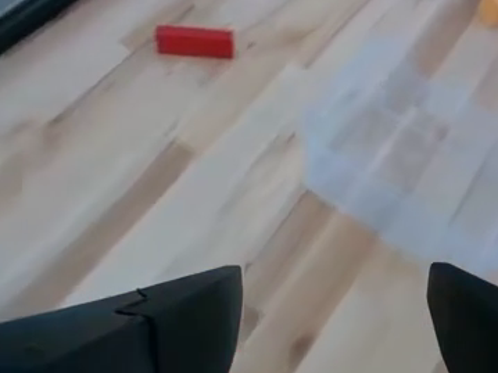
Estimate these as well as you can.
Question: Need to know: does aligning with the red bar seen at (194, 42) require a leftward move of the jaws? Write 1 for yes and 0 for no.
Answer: 1

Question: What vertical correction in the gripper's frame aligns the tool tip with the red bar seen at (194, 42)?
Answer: 2 in up.

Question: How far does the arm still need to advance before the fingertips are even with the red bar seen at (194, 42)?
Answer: ~15 in.

